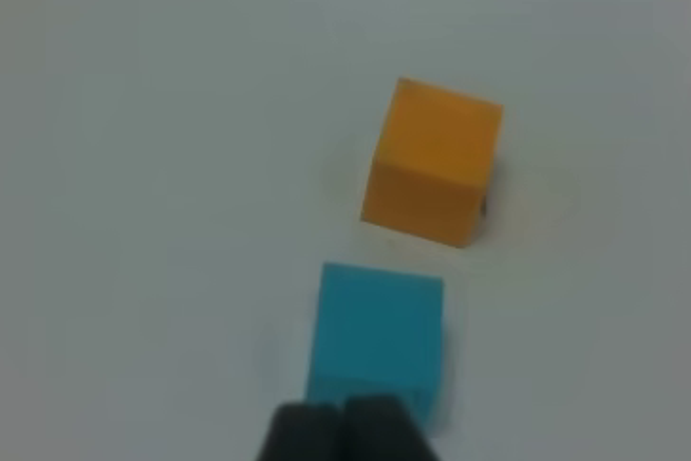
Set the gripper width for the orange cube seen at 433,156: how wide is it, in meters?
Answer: Approx. 0.04m.
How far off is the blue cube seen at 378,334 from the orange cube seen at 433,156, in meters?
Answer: Approx. 0.07m.
